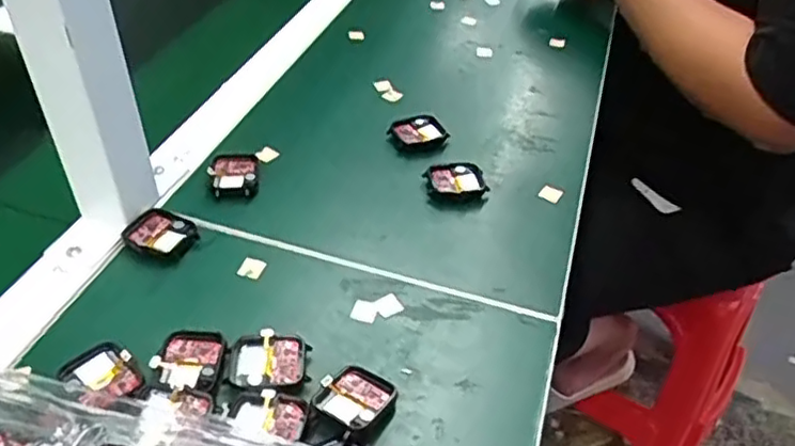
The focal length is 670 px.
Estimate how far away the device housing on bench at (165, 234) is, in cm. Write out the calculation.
Edges: (121, 236), (199, 236)
Real size ~ 5.5 cm
Size in pixels = 199 - 121 = 78 px
Distance = focal length * real size / size in pixels = 670 * 5.5 / 78 = 47.2 cm
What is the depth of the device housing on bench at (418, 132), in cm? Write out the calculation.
Edges: (391, 139), (444, 127)
Real size ~ 4.6 cm
Size in pixels = sqrt((444 - 391)**2 + (139 - 127)**2) = 54 px
Distance = focal length * real size / size in pixels = 670 * 4.6 / 54 = 57.1 cm
